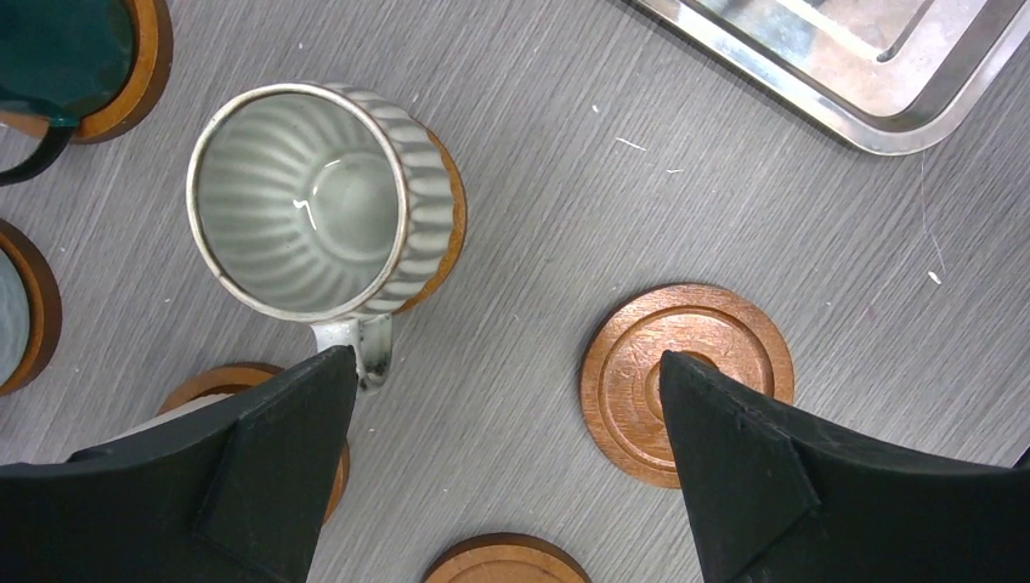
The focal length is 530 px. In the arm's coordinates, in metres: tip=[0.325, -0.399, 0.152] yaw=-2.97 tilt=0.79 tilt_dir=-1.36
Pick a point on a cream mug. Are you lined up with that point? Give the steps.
Cream mug: at (320, 197)
Spot straight below the gripper: (520, 309)
Gap right in the picture ≈ -0.102 m
Gap up in the picture ≈ 0.058 m
Picture right, in the arm's axes = (cos(yaw), sin(yaw)) = (cos(-2.97), sin(-2.97)) = (-0.985, -0.171)
Picture up, in the arm's axes = (-sin(yaw), cos(yaw)) = (0.171, -0.985)
Move = gap right × picture right + gap up × picture up = -0.102 × (-0.985, -0.171) + 0.058 × (0.171, -0.985) = (0.110, -0.040) m
New position = tip + move = (0.325, -0.399) + (0.110, -0.040) = (0.435, -0.439) m
Length of the move = √(0.110² + (-0.040)²) = 0.117 m
Lined up (within 0.02 m)? 0.117 ≥ 0.02, so no
